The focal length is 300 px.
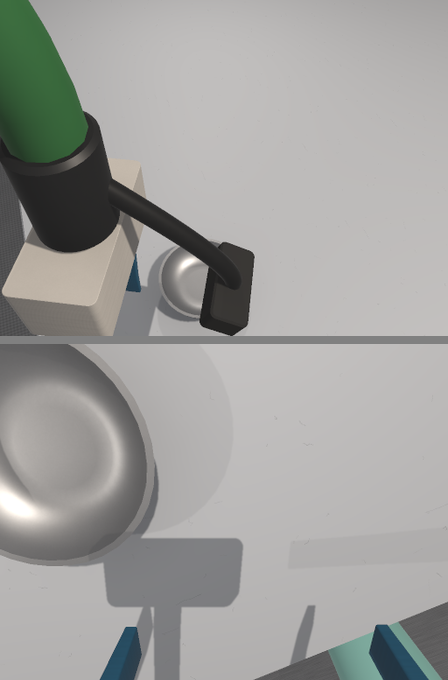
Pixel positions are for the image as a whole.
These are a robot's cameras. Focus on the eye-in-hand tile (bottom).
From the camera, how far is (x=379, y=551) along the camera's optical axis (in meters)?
0.161

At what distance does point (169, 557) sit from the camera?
160mm

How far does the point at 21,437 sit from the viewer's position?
0.131 meters

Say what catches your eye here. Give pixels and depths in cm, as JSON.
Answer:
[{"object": "bowl", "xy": [33, 449], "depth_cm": 13.3}]

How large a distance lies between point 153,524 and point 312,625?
0.112 m

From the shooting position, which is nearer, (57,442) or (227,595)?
(57,442)

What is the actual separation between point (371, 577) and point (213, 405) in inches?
4.97

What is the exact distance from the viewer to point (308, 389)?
0.129 m

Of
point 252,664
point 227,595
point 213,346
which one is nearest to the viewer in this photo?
point 213,346

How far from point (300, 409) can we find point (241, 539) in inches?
2.72

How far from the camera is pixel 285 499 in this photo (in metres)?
0.148

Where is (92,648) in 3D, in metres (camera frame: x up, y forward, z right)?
(-0.085, 0.184, -0.081)

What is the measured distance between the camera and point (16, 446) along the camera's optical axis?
0.435 ft

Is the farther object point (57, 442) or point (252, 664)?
point (252, 664)

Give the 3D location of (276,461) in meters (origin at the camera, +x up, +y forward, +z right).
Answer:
(0.024, 0.141, 0.025)

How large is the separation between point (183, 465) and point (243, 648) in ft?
0.392

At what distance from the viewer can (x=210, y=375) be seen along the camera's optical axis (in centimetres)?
12.7

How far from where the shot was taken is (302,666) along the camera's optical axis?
1.840 ft
